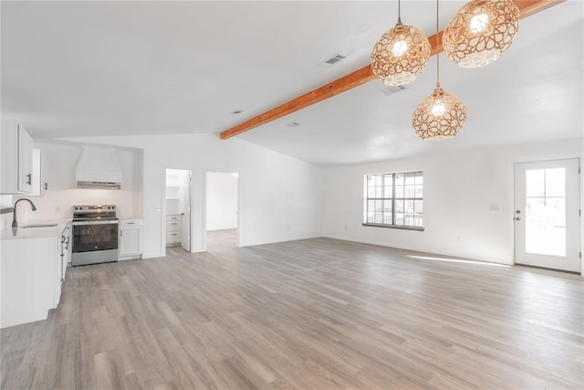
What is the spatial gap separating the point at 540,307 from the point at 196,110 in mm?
5653

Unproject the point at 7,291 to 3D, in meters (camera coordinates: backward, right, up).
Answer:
(-2.89, -2.99, -1.02)

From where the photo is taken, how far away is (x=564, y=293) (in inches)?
153

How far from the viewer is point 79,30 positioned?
1.95m

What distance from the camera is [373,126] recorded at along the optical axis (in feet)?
17.6

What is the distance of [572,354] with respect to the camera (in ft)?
7.86

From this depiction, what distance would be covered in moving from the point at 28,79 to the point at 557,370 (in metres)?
5.22

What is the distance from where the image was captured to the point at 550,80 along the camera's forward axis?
3.43 metres

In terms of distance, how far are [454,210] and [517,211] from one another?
1.14 metres

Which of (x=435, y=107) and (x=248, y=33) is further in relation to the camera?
(x=248, y=33)

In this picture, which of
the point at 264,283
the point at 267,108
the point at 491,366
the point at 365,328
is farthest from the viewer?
the point at 267,108

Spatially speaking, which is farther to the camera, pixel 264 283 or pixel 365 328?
pixel 264 283

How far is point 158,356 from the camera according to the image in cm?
235

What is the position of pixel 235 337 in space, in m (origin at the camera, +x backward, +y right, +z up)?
(-2.69, -0.55, -1.40)

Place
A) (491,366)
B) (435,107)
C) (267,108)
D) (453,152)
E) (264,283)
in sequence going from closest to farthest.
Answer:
(435,107) → (491,366) → (264,283) → (267,108) → (453,152)

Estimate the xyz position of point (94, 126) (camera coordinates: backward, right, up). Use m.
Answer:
(-4.68, -3.37, 1.17)

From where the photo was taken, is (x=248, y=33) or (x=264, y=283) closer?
(x=248, y=33)

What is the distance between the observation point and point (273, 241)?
8312mm

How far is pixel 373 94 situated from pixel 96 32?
3.46m

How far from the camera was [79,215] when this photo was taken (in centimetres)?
571

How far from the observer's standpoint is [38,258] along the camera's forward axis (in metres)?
3.09

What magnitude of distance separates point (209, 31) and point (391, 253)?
6.02 m

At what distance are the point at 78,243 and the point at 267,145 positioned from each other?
4.93 metres
